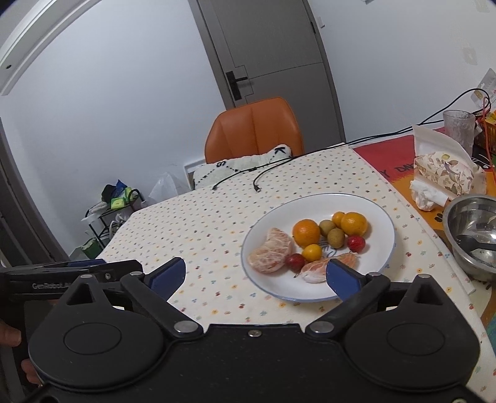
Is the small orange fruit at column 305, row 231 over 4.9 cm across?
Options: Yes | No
No
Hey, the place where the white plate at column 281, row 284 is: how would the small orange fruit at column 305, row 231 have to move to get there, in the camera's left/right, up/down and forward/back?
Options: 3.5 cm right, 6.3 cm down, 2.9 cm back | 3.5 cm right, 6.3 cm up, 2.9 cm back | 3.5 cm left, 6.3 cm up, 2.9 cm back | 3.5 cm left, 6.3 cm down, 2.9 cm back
3.5 cm left, 6.3 cm down, 2.9 cm back
